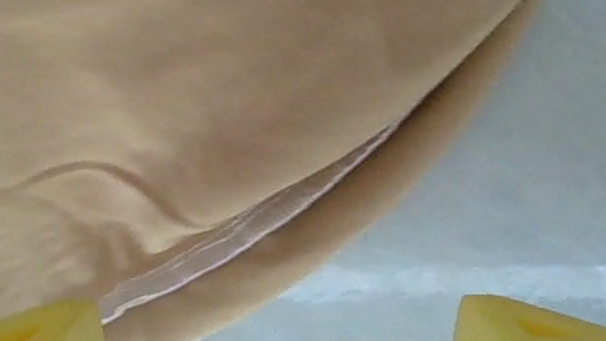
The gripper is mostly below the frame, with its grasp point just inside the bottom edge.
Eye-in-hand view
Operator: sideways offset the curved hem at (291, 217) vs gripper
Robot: 0.4 cm to the right
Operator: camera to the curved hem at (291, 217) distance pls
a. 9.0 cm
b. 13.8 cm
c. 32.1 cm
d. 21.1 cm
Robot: b
